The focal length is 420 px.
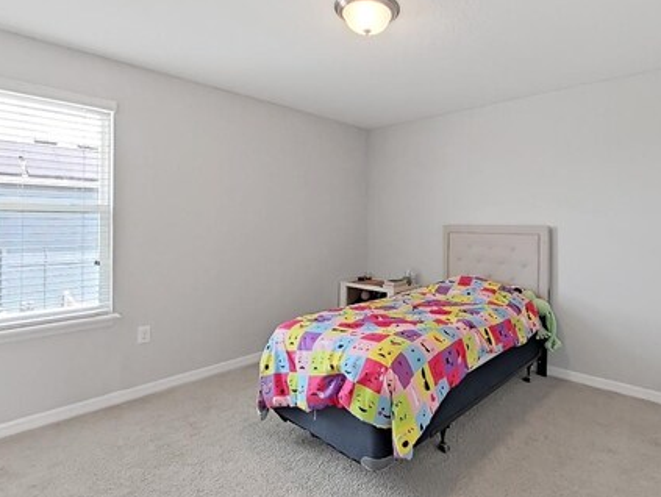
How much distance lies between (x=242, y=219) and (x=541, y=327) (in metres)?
2.65

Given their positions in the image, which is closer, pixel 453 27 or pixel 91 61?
pixel 453 27

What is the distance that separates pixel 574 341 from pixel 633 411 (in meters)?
0.67

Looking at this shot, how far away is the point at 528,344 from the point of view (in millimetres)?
3066

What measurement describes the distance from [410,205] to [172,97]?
2.40 m

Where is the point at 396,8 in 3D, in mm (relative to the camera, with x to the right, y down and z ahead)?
(341, -1217, 2033)

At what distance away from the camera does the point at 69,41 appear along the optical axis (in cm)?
280

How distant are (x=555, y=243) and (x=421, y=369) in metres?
1.93

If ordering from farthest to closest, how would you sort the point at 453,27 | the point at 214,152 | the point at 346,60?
1. the point at 214,152
2. the point at 346,60
3. the point at 453,27

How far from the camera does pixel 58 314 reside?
9.91 ft

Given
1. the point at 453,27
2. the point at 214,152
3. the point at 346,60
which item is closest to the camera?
the point at 453,27

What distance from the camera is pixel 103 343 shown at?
3209mm

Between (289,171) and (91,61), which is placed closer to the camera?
(91,61)

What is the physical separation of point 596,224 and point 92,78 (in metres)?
3.75

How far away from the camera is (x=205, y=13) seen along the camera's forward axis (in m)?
2.29

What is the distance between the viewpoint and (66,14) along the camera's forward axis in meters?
2.43

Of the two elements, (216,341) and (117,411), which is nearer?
(117,411)

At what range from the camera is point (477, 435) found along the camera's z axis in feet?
8.15

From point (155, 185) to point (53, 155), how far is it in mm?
615

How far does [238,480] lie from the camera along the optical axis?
224 cm

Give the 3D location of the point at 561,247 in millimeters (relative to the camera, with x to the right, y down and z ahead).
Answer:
(1912, -8, 3231)

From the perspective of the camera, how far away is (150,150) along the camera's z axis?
3.30 meters

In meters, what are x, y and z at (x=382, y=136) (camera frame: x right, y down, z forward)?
(0.61, -1.28, 4.68)
